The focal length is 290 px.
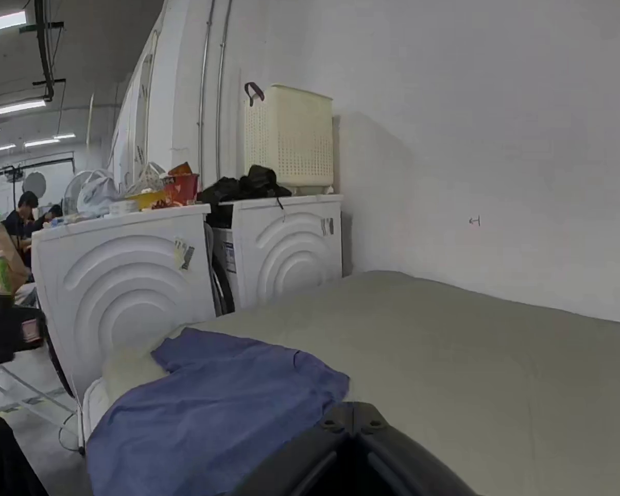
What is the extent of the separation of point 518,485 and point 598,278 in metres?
0.846

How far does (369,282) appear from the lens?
3.643 ft

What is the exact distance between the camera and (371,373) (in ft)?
1.706

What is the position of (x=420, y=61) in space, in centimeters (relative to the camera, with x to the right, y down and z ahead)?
(44.3, -82.6, 105.4)

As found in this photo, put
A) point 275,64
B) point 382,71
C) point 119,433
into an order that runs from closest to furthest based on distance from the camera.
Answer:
point 119,433
point 382,71
point 275,64

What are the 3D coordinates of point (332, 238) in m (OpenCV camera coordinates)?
(0.102, -0.042, 1.319)

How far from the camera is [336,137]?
1.477m

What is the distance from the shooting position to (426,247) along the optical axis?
1.164 m

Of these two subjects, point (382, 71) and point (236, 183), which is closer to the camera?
point (236, 183)

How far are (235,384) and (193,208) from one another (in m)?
0.579

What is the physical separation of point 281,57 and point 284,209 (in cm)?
129.2

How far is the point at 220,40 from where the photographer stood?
1636mm

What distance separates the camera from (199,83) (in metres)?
1.621

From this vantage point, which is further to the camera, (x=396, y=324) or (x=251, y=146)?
(x=251, y=146)

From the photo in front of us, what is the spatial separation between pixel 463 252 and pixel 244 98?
3.903 feet

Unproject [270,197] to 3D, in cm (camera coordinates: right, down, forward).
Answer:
(-15.2, -19.0, 109.4)

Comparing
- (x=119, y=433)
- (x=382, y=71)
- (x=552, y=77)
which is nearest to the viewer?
(x=119, y=433)

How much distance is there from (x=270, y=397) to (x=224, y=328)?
34.6cm

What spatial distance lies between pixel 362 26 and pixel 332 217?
1035 mm

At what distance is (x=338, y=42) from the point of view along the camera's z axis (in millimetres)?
1374

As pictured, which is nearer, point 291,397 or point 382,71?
point 291,397

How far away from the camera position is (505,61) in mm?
786

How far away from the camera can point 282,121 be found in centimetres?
117.4
